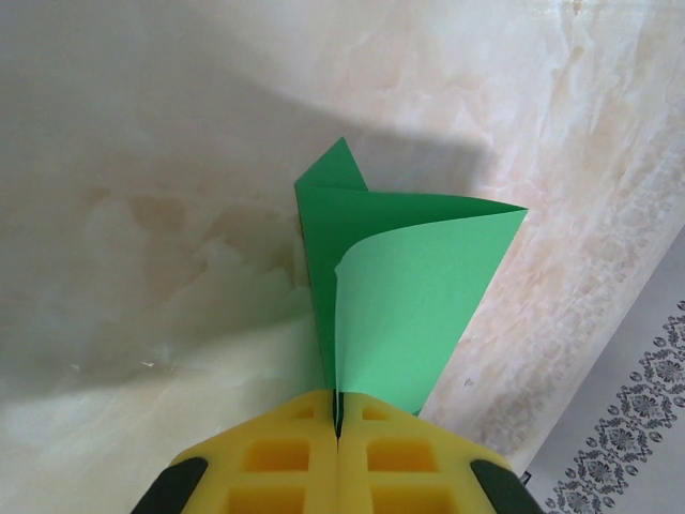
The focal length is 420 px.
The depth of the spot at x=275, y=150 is 8.6 cm.
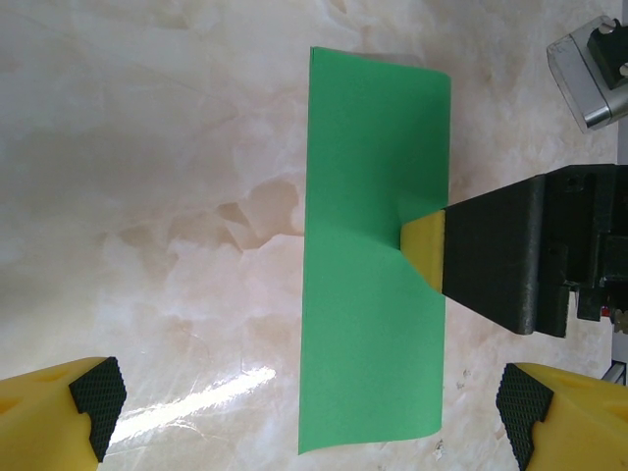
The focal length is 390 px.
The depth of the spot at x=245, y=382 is 16.1 cm.
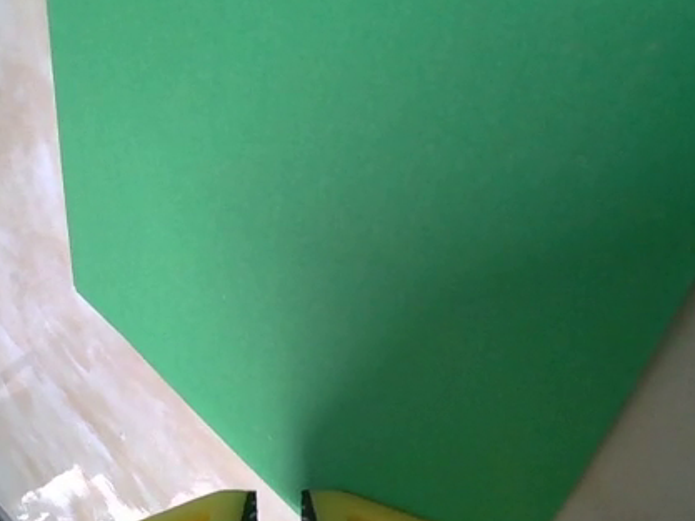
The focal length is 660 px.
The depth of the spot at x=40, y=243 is 13.5 cm.
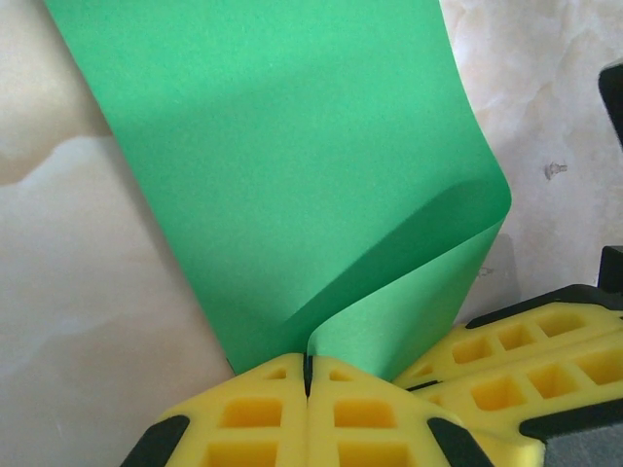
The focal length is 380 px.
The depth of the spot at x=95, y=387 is 7.4 cm.
